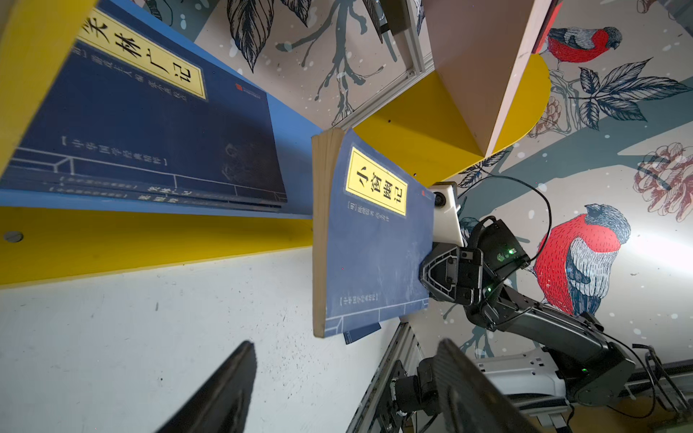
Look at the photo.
In the real scene, point (x=611, y=256) and point (x=86, y=307) are separated by 101.9cm, point to point.
In the real scene, point (x=608, y=296) and point (x=340, y=377) are separated by 73.5cm, point to point.
In the real scene, point (x=607, y=294) and point (x=165, y=351) are separated by 96.8cm, point to point.
For point (x=340, y=377) versus point (x=608, y=296), closer to the camera is point (x=340, y=377).
In camera coordinates, point (x=611, y=256) has a depth of 63.6cm.
The depth of point (x=91, y=296) is 22.7cm.
